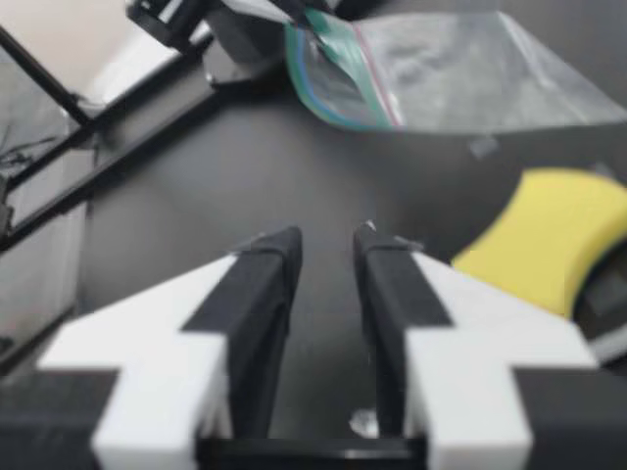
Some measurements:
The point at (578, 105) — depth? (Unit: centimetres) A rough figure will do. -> Around 44 cm.
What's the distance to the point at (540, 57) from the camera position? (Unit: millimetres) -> Around 482 mm.
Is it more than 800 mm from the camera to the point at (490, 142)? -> No.
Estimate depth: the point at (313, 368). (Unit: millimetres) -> Around 432 mm.
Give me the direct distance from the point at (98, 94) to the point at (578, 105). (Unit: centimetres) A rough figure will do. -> Around 81 cm.
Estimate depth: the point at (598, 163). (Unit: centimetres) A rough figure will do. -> Around 41 cm.
